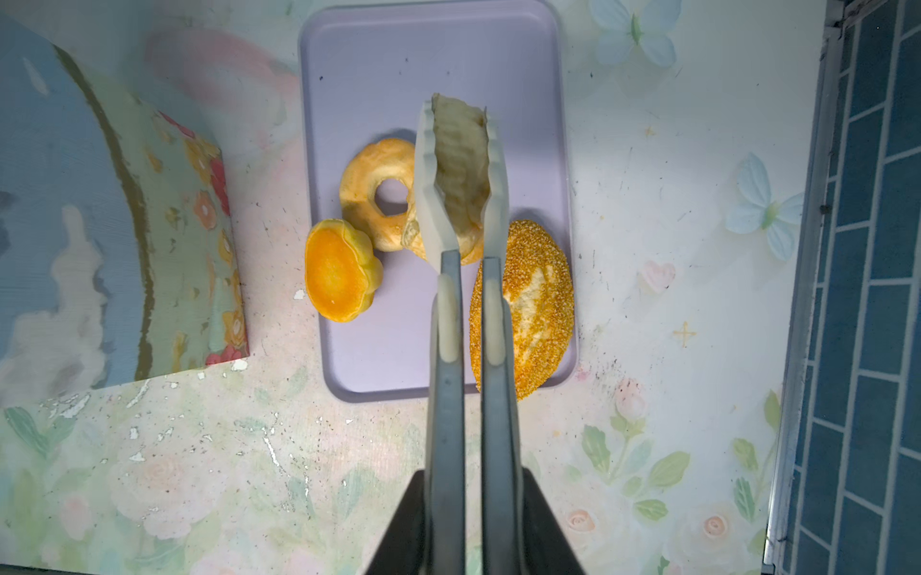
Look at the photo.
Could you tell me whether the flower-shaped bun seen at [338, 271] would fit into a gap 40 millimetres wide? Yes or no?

no

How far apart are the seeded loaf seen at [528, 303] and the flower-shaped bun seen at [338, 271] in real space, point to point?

approx. 172 millimetres

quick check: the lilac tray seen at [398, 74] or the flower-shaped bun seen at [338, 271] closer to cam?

the flower-shaped bun

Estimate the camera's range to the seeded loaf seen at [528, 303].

approx. 286 millimetres

